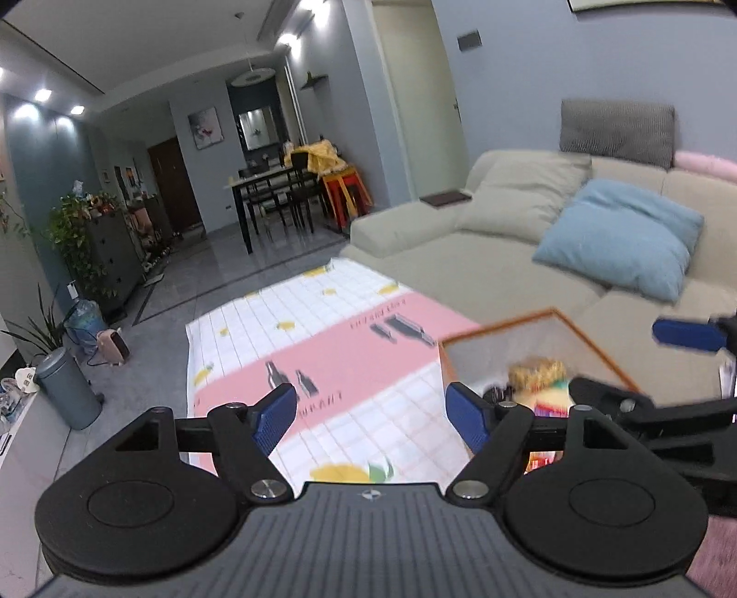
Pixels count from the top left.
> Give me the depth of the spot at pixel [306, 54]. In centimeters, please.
Its depth is about 296.5 centimeters.
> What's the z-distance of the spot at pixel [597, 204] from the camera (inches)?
I'd say 31.5 inches.
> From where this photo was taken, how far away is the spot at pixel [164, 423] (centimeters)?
It's roughly 7.7 centimeters from the lens.
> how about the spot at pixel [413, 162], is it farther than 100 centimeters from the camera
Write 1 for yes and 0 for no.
1
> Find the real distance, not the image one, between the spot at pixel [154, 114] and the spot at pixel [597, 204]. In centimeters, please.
Straight line: 589.9 centimeters.
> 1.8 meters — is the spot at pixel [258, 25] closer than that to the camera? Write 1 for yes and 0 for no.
0
